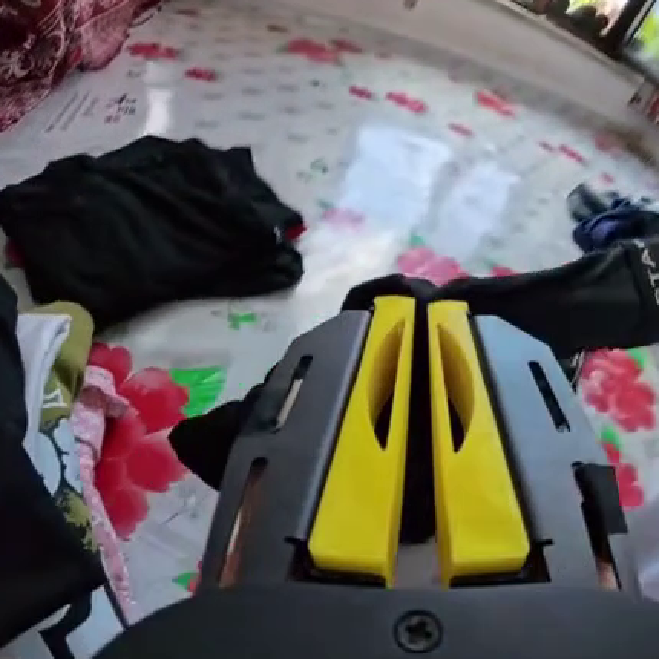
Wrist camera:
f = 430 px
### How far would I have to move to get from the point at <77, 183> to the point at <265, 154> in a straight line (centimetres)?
37.7cm

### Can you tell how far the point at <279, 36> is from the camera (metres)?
1.231m

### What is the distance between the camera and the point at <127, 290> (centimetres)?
46.6cm

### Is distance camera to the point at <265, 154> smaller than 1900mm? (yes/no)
yes

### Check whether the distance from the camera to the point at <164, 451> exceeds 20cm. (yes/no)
yes

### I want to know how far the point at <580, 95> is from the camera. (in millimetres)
1792mm

